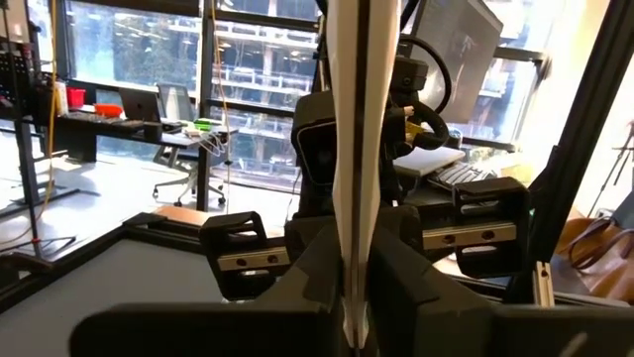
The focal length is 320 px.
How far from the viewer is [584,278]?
1080mm

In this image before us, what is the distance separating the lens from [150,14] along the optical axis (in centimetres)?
314.5

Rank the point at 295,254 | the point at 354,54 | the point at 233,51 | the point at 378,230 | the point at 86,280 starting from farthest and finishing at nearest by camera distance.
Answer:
the point at 233,51
the point at 86,280
the point at 295,254
the point at 378,230
the point at 354,54

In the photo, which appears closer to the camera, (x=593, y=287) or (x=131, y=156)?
(x=593, y=287)

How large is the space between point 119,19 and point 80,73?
0.706 metres

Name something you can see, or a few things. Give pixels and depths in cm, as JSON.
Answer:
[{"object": "thin silvery utensil", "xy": [362, 119], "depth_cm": 7.2}]

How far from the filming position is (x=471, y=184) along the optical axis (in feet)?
0.614

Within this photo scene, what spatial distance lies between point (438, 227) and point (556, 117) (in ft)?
10.562

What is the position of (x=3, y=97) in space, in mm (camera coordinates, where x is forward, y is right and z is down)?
(1785, -1775, -470)

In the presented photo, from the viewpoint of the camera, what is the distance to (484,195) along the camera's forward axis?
0.179 meters

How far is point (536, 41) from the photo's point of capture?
2.697 m

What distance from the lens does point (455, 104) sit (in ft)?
3.506

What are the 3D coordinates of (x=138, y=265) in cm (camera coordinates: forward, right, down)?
(53.5, -30.5, 14.0)

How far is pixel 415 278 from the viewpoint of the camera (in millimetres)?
69

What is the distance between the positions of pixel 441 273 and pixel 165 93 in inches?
118.94

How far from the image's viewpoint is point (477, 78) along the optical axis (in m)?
1.148

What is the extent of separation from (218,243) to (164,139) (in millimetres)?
1929

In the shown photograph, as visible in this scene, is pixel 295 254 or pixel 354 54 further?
pixel 295 254
